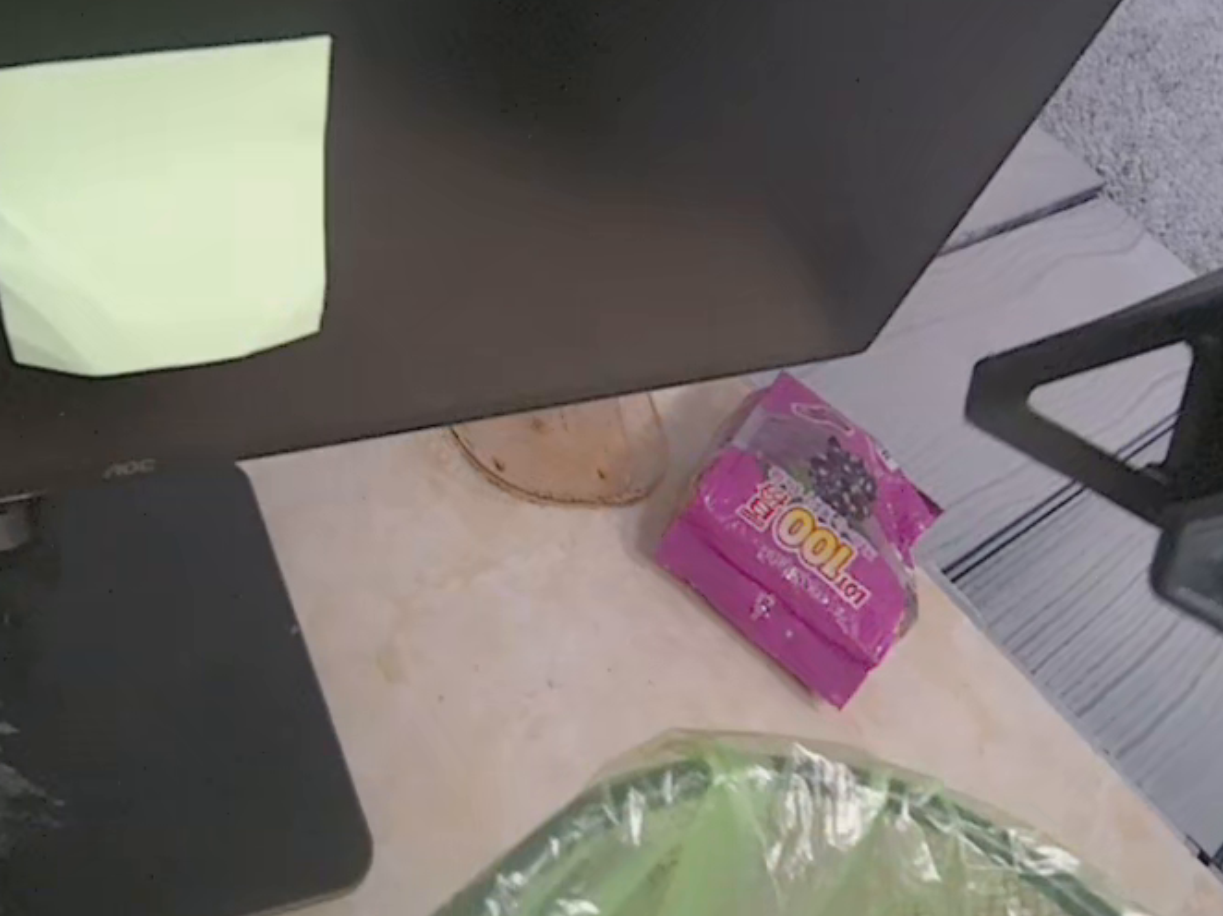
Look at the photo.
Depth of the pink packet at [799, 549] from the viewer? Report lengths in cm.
Approximately 63.2 centimeters.
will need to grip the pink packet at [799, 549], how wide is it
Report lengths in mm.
Around 136 millimeters, I'd say.
